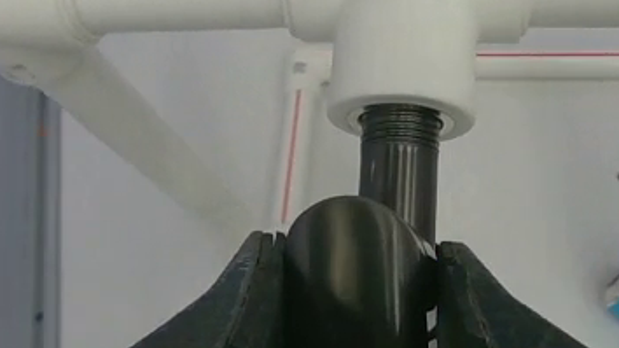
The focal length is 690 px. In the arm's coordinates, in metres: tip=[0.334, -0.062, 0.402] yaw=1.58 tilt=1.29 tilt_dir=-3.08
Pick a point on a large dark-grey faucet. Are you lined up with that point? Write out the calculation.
Large dark-grey faucet: pixel (355, 338)
Spot straight below the gripper: (365, 252)
Offset right in the image ≈ 0.001 m
Offset up in the image ≈ -0.022 m
Image right, in the arm's axes = (cos(yaw), sin(yaw)) = (cos(1.58), sin(1.58)) = (-0.009, 1.000)
Image up, in the arm's axes = (-sin(yaw), cos(yaw)) = (-1.000, -0.009)
Move = offset right * image right + offset up * image up = 0.001 * (-0.009, 1.000) + (-0.022) * (-1.000, -0.009) = (0.022, 0.001) m
New position = tip + move = (0.334, -0.062) + (0.022, 0.001) = (0.356, -0.061) m
Distance to move = sqrt(0.022^2 + 0.001^2) = 0.022 m
Lined up (within 0.02 m)? 0.022 >= 0.02, so no
